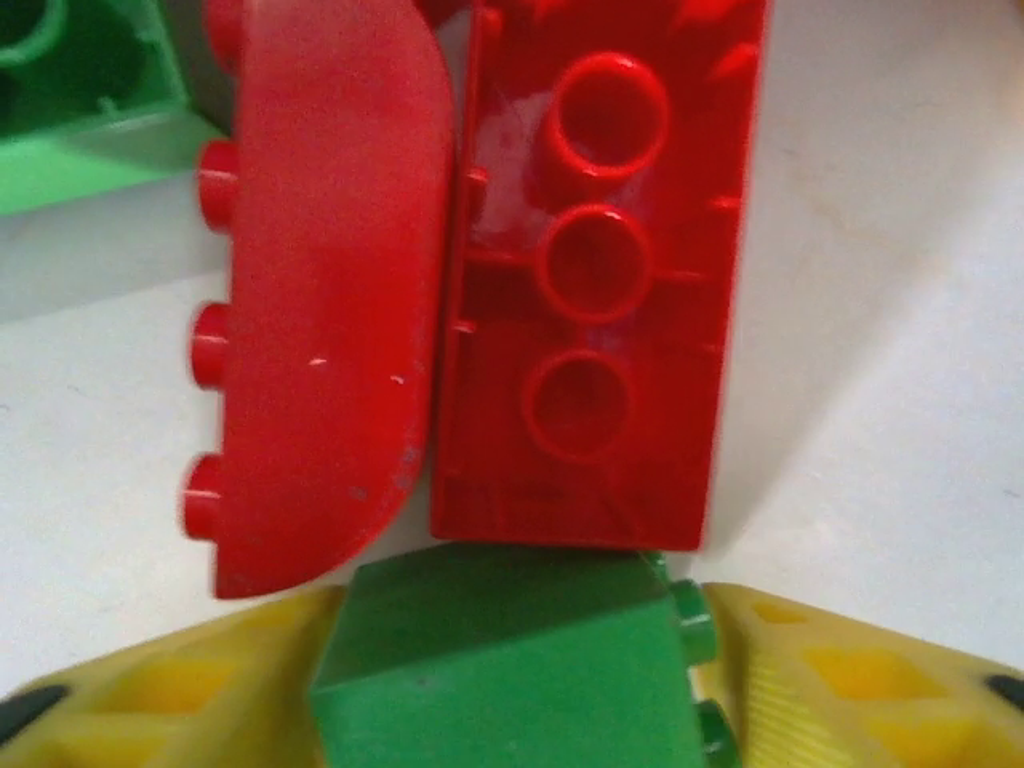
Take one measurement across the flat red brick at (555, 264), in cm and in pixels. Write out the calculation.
True span ~ 3.2 cm
Edges: (454, 255), (732, 281)
Span in pixels = sqrt((732 - 454)**2 + (281 - 255)**2) = 279 px
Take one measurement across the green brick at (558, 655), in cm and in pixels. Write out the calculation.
True span ~ 3.9 cm
Edges: (322, 655), (687, 655)
Span in pixels = 687 - 322 = 365 px
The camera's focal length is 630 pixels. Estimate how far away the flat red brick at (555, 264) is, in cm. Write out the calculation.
Depth = focal length * true span / span in pixels = 630 * 3.2 / 279 = 7.2 cm
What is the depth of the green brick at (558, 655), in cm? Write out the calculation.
Depth = focal length * true span / span in pixels = 630 * 3.9 / 365 = 6.7 cm
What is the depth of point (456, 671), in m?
0.063
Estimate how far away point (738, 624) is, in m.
0.079
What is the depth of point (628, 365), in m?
0.072
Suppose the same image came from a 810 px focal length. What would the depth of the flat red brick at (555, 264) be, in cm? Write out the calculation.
Depth = focal length * true span / span in pixels = 810 * 3.2 / 279 = 9.3 cm
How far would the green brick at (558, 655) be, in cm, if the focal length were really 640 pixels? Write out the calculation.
Depth = focal length * true span / span in pixels = 640 * 3.9 / 365 = 6.8 cm
